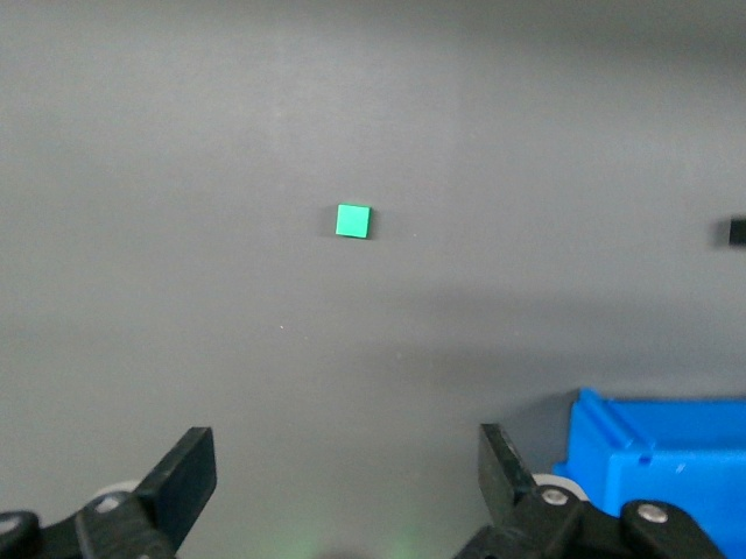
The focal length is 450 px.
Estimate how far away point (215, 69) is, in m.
0.523
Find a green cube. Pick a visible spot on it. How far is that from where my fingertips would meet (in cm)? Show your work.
Where the fingertips would meet: pixel (348, 455), depth ~ 16.4 cm
Green cube: pixel (352, 223), depth ~ 53.0 cm
Forward = object depth - fingertip depth = 53.0 - 16.4 = 36.6 cm
Right of the fingertips ~ -1.8 cm
Down from the fingertips ~ -13.4 cm
Straight-line distance = sqrt(forward**2 + right**2 + down**2) = sqrt(36.6**2 + (-1.8)**2 + (-13.4)**2) = 39.0 cm
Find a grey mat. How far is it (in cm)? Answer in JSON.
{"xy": [176, 175], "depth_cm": 55.5}
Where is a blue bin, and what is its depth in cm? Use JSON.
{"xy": [659, 447], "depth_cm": 46.9}
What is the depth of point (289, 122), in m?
0.536
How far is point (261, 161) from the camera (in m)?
0.548
